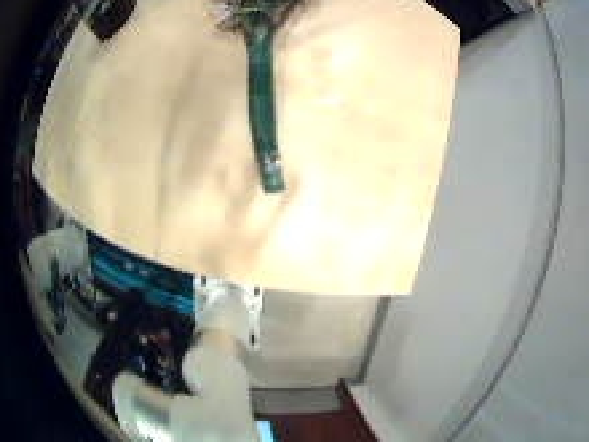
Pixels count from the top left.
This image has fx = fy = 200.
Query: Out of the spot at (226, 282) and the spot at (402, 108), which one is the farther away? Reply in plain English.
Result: The spot at (226, 282) is further.
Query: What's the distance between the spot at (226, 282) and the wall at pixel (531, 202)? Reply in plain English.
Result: I get 918 millimeters.
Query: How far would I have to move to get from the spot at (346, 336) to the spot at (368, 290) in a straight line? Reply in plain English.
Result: roughly 1063 millimeters
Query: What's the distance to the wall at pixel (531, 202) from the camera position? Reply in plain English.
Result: About 351 millimeters.
